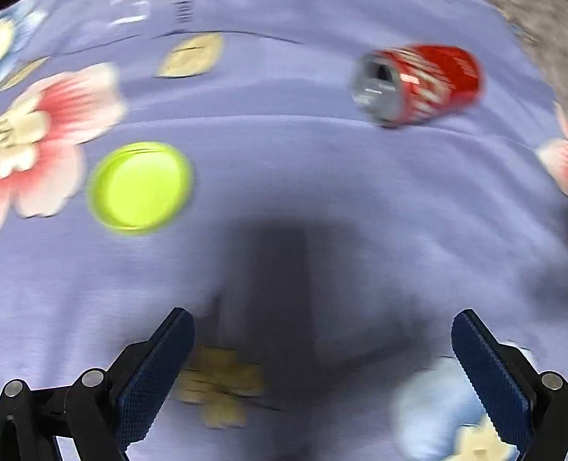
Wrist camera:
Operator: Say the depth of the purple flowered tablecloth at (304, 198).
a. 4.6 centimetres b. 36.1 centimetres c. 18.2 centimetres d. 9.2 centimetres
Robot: c. 18.2 centimetres
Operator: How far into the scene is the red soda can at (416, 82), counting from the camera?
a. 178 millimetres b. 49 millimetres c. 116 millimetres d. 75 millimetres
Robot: a. 178 millimetres
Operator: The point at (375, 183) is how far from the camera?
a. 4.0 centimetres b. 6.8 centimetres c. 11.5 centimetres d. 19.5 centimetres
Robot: d. 19.5 centimetres
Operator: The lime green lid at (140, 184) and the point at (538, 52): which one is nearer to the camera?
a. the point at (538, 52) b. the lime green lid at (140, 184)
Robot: b. the lime green lid at (140, 184)
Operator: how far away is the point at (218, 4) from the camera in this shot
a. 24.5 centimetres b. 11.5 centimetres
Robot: a. 24.5 centimetres
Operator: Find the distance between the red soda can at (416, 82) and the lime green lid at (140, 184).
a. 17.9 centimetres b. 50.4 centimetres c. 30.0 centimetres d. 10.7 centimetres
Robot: a. 17.9 centimetres
